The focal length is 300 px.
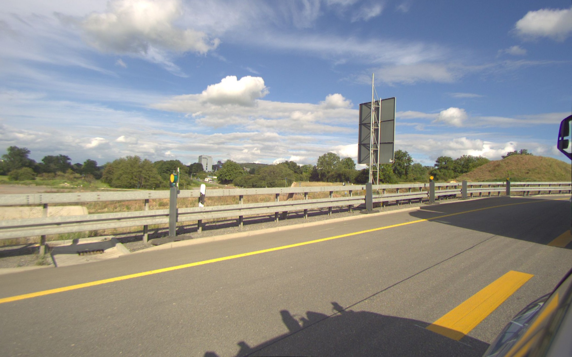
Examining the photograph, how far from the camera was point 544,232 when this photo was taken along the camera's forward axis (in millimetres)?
7936

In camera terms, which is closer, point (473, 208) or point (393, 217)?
point (393, 217)

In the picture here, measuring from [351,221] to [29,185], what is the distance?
94.2m

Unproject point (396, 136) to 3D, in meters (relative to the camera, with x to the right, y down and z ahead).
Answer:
(5.34, -1.75, 13.77)

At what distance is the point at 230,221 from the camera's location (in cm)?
940

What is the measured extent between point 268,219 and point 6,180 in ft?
318

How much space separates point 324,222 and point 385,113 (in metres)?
7.21

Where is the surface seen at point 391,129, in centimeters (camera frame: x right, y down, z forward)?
(513, -207, 1395)

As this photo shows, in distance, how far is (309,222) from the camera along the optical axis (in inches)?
361

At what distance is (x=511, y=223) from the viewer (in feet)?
31.5

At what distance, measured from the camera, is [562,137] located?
6753 millimetres

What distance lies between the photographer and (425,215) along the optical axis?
11.3 meters

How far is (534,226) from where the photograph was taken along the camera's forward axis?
8820mm

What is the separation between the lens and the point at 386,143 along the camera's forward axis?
14.1m

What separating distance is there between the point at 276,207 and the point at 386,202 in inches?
280

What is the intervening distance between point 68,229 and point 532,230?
11.2 metres

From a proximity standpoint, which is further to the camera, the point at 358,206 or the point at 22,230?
the point at 358,206

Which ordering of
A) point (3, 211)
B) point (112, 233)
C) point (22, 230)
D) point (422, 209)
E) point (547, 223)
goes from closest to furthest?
point (22, 230), point (3, 211), point (547, 223), point (112, 233), point (422, 209)

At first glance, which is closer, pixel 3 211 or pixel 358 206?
pixel 3 211

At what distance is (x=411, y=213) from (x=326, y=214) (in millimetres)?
3842

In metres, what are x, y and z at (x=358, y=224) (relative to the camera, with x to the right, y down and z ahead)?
(2.40, 1.49, 9.35)

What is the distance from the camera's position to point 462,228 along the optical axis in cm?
854

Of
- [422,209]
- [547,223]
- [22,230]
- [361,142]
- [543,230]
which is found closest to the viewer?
[22,230]
